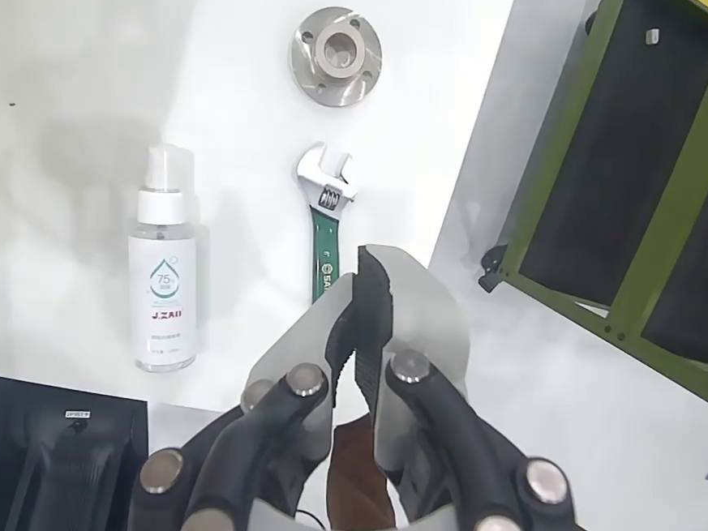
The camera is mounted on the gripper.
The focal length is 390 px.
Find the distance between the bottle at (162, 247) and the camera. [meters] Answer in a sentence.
In camera coordinates, the bottle at (162, 247) has a depth of 0.233 meters.
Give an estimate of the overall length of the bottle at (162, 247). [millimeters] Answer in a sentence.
From one end to the other, the bottle at (162, 247) is roughly 143 millimeters.
